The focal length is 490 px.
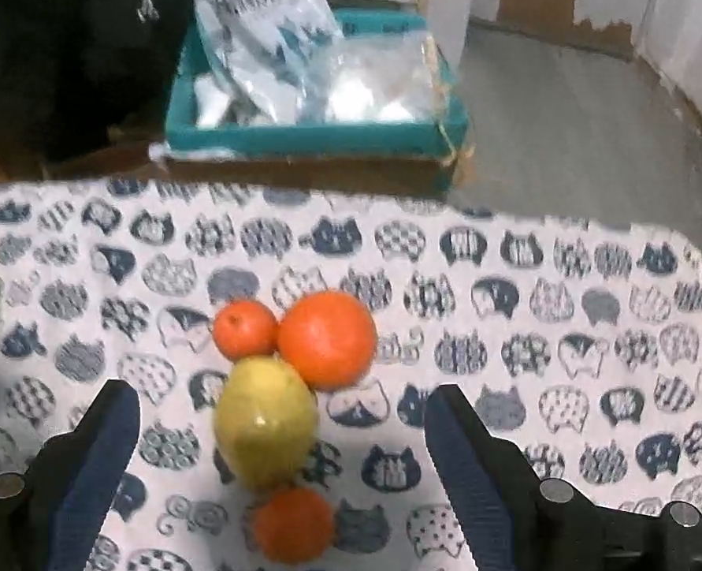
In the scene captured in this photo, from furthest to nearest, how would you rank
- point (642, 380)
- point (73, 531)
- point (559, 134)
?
1. point (559, 134)
2. point (642, 380)
3. point (73, 531)

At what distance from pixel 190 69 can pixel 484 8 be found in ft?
4.112

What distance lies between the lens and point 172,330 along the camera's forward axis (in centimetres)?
33.4

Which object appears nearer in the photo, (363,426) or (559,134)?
(363,426)

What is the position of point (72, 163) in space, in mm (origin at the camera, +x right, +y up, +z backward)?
(-528, 234, -800)

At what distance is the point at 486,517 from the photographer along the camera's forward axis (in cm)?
8.0

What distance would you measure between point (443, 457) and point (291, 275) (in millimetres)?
281

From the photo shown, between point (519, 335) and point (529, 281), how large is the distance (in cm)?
4.6

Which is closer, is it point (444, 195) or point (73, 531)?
point (73, 531)

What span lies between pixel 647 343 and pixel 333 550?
0.291m

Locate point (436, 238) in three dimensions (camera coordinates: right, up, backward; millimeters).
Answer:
(69, 37, -389)

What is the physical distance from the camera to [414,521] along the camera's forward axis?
0.283 m

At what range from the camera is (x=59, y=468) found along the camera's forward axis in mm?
72

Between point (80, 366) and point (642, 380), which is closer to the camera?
point (80, 366)

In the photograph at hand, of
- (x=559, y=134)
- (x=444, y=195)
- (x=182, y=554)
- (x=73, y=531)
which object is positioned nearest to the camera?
(x=73, y=531)

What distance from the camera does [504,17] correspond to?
4.704 ft

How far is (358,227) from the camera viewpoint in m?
0.385

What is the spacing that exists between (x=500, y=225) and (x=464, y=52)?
1194mm

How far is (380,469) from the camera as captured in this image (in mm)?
303

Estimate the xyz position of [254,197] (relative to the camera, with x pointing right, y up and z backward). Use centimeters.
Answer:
(-7.9, 7.3, -39.3)

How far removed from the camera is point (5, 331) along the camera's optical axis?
0.999 ft

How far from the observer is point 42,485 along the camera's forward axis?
0.220 feet

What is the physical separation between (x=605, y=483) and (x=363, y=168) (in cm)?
41.8
